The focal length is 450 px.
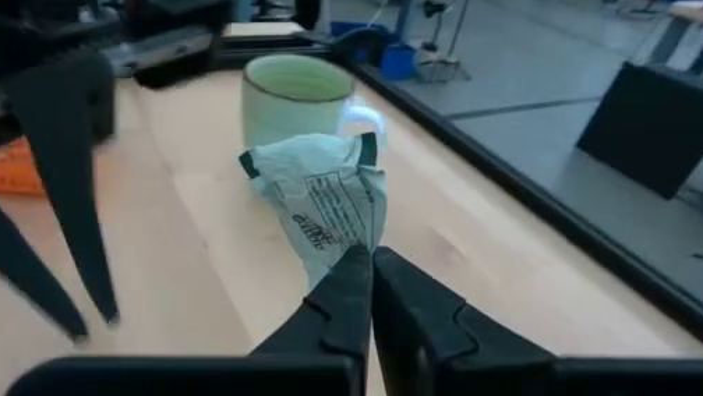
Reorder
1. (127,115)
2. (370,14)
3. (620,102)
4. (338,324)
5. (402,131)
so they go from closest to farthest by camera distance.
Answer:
1. (338,324)
2. (127,115)
3. (402,131)
4. (620,102)
5. (370,14)

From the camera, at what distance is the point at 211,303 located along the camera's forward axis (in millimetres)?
287

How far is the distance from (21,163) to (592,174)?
2.522 m

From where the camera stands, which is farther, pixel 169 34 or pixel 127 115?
pixel 127 115

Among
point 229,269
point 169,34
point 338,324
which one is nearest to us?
point 338,324

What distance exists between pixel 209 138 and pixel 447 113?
2358 mm

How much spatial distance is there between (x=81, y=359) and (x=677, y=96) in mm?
2619

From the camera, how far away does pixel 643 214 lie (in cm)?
215.2

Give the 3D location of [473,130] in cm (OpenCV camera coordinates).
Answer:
(67.1, -37.7, 254.2)

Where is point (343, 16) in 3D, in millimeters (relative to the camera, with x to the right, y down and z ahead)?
(-61, -1353, 3322)

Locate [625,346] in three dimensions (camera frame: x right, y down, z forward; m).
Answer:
(0.193, 0.105, 0.332)

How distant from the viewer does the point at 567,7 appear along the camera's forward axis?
5442 millimetres

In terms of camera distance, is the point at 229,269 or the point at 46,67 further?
the point at 229,269

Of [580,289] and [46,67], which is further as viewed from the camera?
[580,289]

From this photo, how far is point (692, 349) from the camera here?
13.50 inches

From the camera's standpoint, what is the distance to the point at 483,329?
0.067 metres

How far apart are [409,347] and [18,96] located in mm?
123

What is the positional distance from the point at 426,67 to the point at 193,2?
3.001 metres

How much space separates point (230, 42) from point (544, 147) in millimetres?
2260

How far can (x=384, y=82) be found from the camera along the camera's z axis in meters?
0.600

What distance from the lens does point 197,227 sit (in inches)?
13.34

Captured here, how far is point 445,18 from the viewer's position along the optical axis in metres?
3.598

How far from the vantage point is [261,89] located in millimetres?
316
